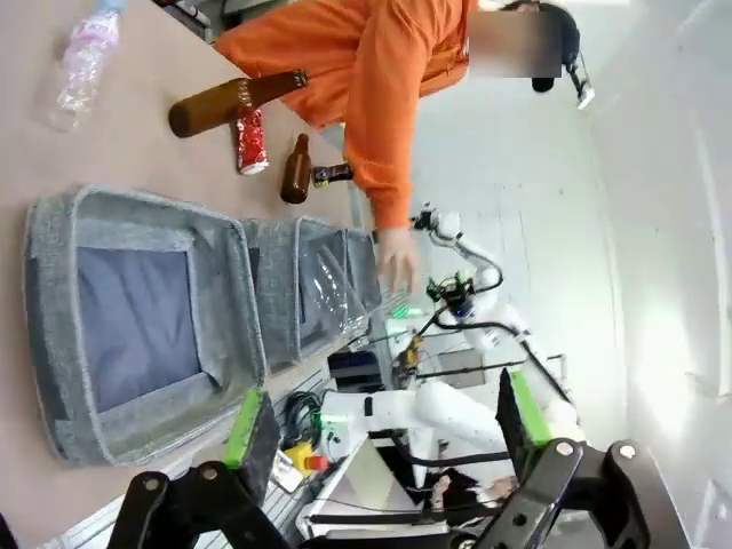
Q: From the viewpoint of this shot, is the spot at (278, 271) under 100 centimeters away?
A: yes
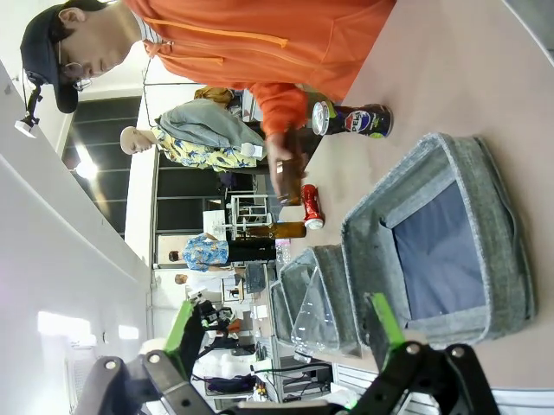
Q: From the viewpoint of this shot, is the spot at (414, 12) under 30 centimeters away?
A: no
